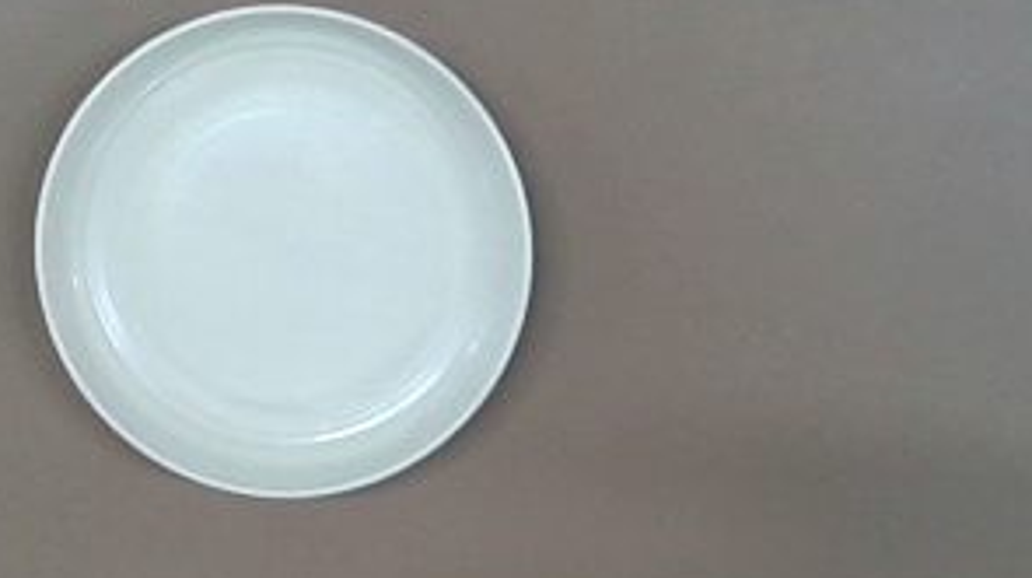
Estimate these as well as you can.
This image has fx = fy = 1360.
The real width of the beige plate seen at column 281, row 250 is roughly 7.9 inches.
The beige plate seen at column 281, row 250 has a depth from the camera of 22.1 inches.
